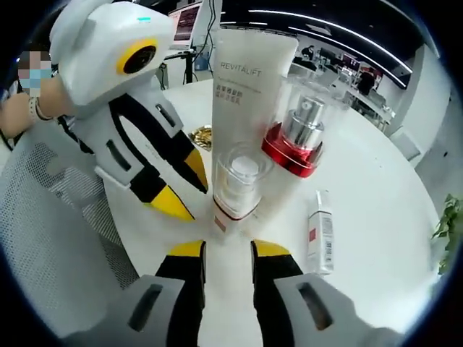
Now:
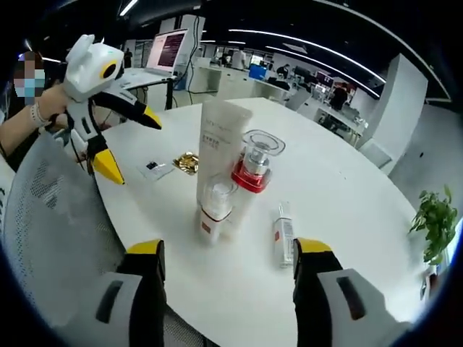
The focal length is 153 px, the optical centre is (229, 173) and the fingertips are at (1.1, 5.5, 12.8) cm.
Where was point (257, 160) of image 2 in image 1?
[308, 121]
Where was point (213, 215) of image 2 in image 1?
[231, 211]
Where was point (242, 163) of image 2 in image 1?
[280, 125]
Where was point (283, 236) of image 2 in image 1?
[321, 235]
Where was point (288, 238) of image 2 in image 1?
[325, 238]
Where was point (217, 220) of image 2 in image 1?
[237, 219]
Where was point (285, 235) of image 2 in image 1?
[323, 234]
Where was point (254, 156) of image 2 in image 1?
[302, 112]
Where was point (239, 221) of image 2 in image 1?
[272, 215]
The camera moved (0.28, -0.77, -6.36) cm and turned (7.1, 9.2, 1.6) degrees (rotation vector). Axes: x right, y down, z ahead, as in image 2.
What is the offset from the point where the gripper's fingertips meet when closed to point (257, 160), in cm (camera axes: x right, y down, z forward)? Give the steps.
Match in image 1: (308, 121)
Lens distortion: too large to triangulate
Estimated depth ~ 14.3 cm
Right of the camera = (x - centre x) * depth / focal length = (257 - 229) * 14.3 / 153 = 2.6 cm
Down from the camera = (y - centre y) * depth / focal length = (160 - 173) * 14.3 / 153 = -1.2 cm
Offset = (right, down, depth) - fingertips = (2.6, -1.2, 14.3) - (1.1, 5.5, 12.8) = (1.5, -6.7, 1.5) cm
Is that point where the fingertips would close? no
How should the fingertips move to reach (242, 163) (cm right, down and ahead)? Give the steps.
Match in image 1: (280, 125)
Lens distortion: too large to triangulate
Estimated depth ~ 15.9 cm
Right of the camera = (x - centre x) * depth / focal length = (242 - 229) * 15.9 / 153 = 1.4 cm
Down from the camera = (y - centre y) * depth / focal length = (163 - 173) * 15.9 / 153 = -1.0 cm
Offset = (right, down, depth) - fingertips = (1.4, -1.0, 15.9) - (1.1, 5.5, 12.8) = (0.3, -6.5, 3.1) cm
Is that point where the fingertips would close? no
